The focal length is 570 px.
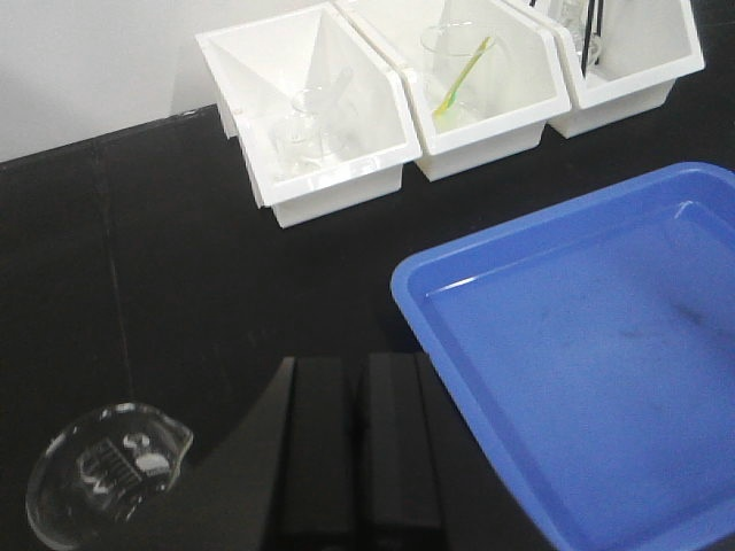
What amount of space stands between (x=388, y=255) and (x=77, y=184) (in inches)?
14.24

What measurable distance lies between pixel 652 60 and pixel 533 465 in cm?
48.5

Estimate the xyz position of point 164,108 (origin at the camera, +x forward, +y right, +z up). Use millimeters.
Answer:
(699, -232, 177)

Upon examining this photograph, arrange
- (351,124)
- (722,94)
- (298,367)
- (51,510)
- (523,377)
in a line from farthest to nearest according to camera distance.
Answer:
(722,94) → (351,124) → (523,377) → (51,510) → (298,367)

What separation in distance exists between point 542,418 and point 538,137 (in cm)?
31.0

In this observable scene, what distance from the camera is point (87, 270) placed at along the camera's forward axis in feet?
1.745

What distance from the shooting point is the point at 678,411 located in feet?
1.274

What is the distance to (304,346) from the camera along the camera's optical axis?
45.3 centimetres

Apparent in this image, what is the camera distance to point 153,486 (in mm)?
337

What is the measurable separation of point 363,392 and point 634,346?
389 millimetres

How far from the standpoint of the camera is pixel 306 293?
49.0 centimetres

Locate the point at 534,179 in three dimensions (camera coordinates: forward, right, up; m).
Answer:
(0.569, 0.183, 0.072)

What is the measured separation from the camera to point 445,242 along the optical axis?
51.7cm

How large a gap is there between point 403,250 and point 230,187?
207mm

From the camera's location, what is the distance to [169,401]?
42.8 centimetres

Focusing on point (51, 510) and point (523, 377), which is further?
point (523, 377)

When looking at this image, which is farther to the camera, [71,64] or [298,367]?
[71,64]

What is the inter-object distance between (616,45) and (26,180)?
2.283 feet

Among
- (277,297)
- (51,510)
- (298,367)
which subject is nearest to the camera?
(298,367)

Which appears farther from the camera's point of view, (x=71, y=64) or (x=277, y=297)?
(x=71, y=64)

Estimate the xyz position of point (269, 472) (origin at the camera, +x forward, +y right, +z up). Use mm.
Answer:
(76, -11, -30)

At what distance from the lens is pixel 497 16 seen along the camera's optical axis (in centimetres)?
59.4

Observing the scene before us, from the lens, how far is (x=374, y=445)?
0.085 metres
